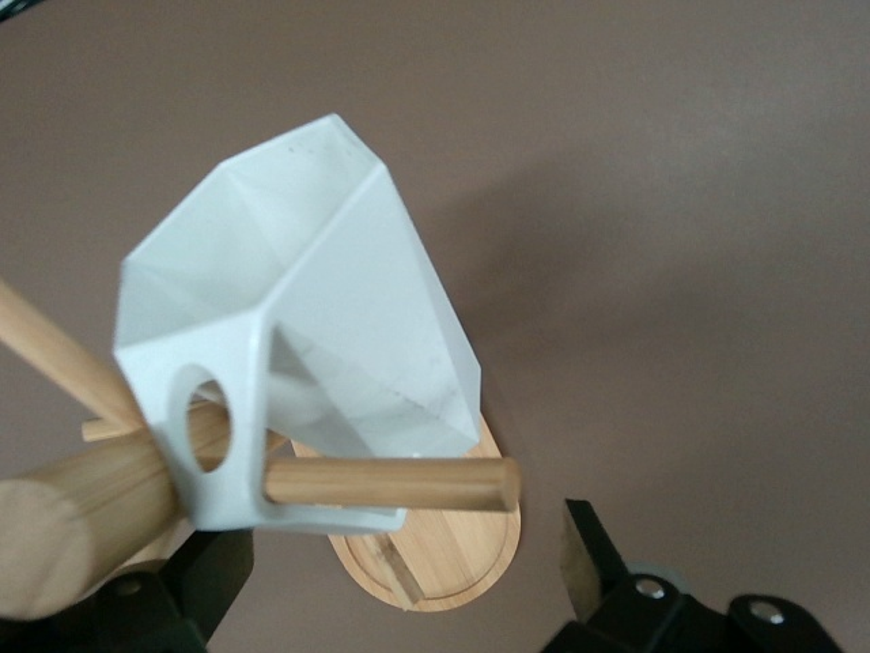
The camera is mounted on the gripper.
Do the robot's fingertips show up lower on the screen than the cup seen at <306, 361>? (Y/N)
Y
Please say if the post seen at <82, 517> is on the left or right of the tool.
left
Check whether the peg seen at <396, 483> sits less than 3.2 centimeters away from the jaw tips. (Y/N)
N
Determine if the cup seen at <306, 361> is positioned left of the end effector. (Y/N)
Y
